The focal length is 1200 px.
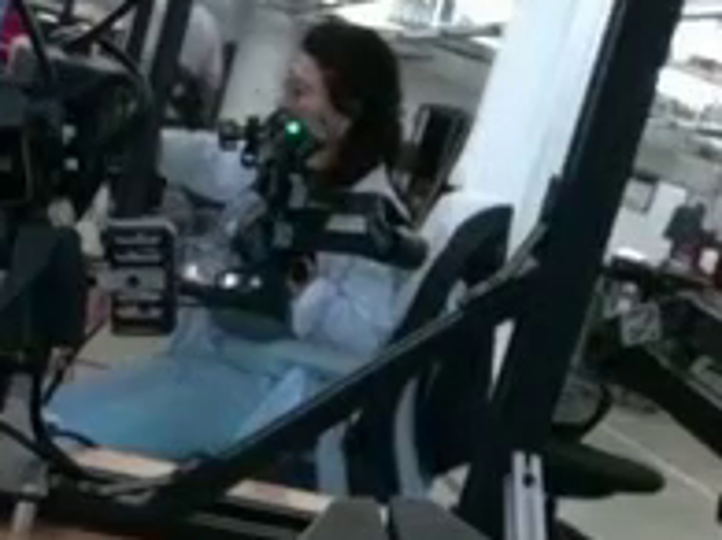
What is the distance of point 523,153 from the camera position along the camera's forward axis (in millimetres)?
3259

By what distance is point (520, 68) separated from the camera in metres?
3.32

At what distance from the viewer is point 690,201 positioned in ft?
15.92

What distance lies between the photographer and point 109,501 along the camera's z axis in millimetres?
750

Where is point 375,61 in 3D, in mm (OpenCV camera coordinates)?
(26, -437, 2578)

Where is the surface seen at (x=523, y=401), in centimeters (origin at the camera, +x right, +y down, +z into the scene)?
(10.7, 8.9, 80.3)

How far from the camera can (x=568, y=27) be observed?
11.025ft

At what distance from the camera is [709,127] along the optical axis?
16.396ft

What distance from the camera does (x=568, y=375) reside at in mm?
806

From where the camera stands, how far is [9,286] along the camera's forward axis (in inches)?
23.43

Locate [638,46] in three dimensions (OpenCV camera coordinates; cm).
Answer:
(16.6, -13.4, 74.6)

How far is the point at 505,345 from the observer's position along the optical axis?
0.82m
